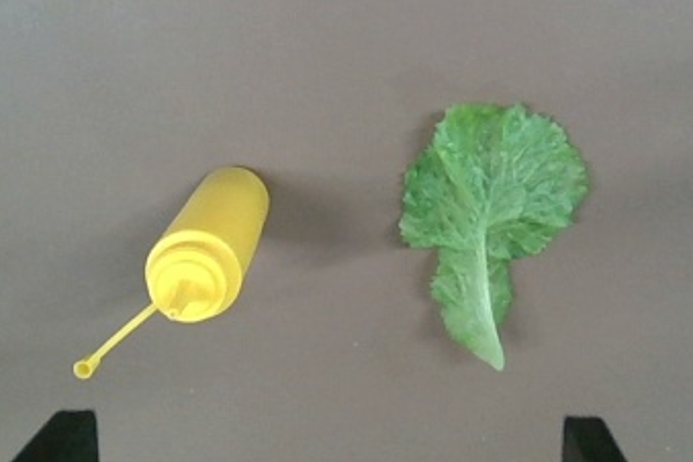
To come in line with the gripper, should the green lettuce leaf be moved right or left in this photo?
left
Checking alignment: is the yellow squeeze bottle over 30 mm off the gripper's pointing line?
yes
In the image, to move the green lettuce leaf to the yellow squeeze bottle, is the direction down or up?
down
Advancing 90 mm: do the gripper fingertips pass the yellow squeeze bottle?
no
